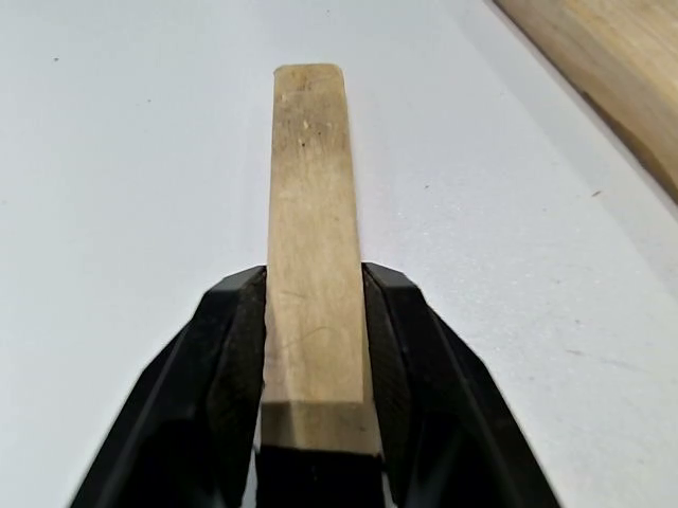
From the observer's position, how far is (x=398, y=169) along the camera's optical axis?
12.5 cm

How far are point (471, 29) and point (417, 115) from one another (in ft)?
0.200

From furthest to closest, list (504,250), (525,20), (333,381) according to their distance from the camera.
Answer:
(525,20), (504,250), (333,381)

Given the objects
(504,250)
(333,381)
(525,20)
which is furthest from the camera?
(525,20)

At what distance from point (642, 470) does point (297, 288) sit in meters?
0.103

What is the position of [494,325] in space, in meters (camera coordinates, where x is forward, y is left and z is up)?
(0.100, -0.051, -0.019)

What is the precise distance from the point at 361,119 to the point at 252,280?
0.294ft

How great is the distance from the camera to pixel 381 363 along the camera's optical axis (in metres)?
0.071

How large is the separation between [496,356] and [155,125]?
0.516 feet

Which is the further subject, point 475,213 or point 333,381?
point 475,213

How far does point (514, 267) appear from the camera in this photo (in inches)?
4.21

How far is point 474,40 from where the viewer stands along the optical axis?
15.0 centimetres

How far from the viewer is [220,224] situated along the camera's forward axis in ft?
0.391

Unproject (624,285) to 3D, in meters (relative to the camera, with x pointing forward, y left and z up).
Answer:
(0.103, -0.094, -0.007)

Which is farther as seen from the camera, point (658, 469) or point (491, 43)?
point (491, 43)

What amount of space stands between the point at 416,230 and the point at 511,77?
3.45 inches

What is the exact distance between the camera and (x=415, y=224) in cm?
11.5

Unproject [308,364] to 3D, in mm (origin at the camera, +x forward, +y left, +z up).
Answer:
(82, 6, -26)

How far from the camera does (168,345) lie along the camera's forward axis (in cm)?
6.4

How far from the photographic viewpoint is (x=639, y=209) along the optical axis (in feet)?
0.374

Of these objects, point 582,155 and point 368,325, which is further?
point 582,155

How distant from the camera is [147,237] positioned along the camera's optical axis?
4.63 inches

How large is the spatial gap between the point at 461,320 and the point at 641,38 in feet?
0.402
